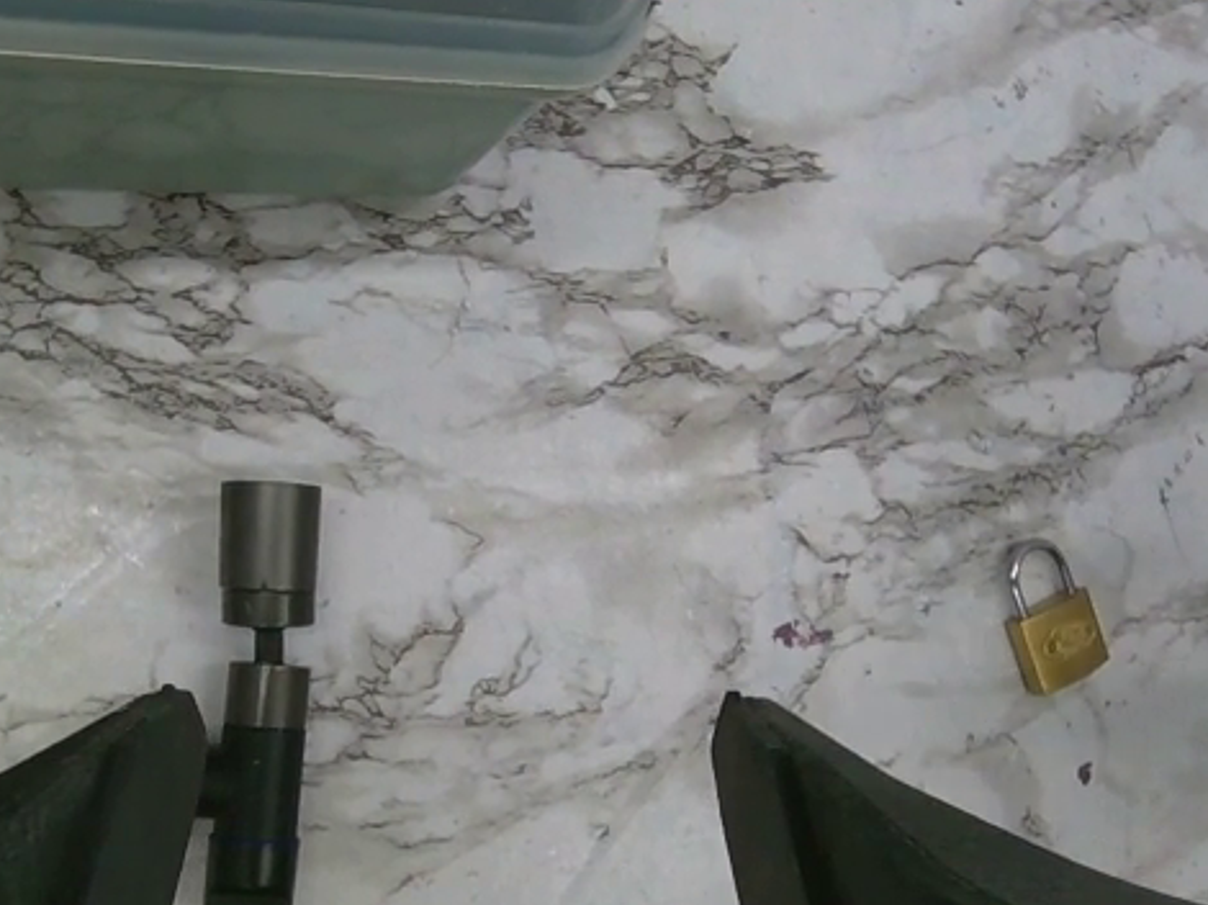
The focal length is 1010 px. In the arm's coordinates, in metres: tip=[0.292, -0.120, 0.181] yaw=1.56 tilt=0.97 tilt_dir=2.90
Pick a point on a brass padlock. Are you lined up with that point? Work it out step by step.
Brass padlock: pixel (1055, 636)
Spot straight below the gripper: (310, 687)
Error right in the picture ~ 0.287 m
Error up in the picture ~ 0.016 m
Picture right, in the arm's axes = (cos(yaw), sin(yaw)) = (cos(1.56), sin(1.56)) = (0.011, 1.000)
Picture up, in the arm's axes = (-sin(yaw), cos(yaw)) = (-1.000, 0.011)
Move = error right * picture right + error up * picture up = 0.287 * (0.011, 1.000) + 0.016 * (-1.000, 0.011) = (-0.013, 0.287) m
New position = tip + move = (0.292, -0.120) + (-0.013, 0.287) = (0.279, 0.167) m
Distance to move = sqrt((-0.013)**2 + 0.287**2) = 0.287 m
Lined up (within 0.02 m)? 0.287 >= 0.02, so no
